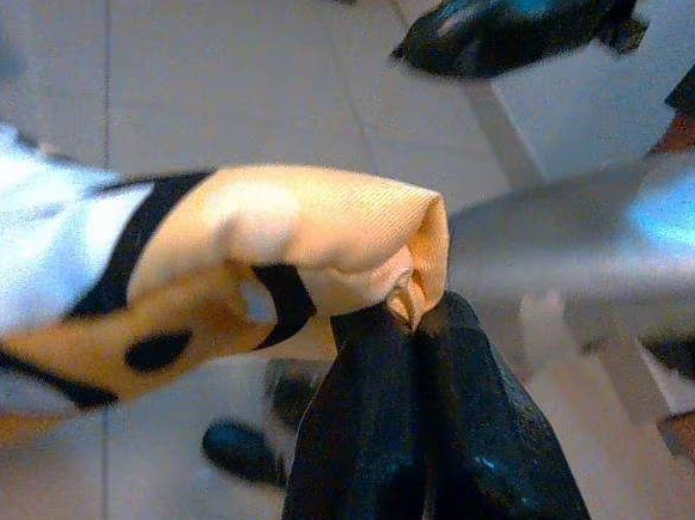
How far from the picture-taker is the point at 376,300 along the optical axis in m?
0.078

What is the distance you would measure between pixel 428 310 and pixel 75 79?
1016 mm

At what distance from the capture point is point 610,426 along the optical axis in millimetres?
893

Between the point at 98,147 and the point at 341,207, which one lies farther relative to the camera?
the point at 98,147

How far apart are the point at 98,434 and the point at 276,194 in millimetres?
686

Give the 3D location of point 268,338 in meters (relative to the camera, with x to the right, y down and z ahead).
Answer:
(-0.015, 0.015, 0.093)

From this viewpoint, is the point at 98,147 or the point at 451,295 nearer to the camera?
the point at 451,295

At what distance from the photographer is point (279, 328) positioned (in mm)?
89

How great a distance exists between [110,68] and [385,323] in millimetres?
1031

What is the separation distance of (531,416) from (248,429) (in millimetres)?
667

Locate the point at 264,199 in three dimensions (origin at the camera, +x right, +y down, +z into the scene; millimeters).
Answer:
(-12, -9, 75)

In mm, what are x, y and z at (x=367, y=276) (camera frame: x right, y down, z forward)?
(3, 3, 76)

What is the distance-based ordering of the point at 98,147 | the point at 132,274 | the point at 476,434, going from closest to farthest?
the point at 476,434, the point at 132,274, the point at 98,147

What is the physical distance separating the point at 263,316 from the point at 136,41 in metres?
1.067

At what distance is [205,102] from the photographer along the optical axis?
95.8 cm

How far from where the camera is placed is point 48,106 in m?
0.867

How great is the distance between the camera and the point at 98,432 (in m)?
0.640

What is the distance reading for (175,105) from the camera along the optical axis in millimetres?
934

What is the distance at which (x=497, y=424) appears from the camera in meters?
0.061

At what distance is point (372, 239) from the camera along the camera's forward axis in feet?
0.245

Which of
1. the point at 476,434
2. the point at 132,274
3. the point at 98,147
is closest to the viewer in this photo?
the point at 476,434

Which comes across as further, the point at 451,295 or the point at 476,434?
the point at 451,295
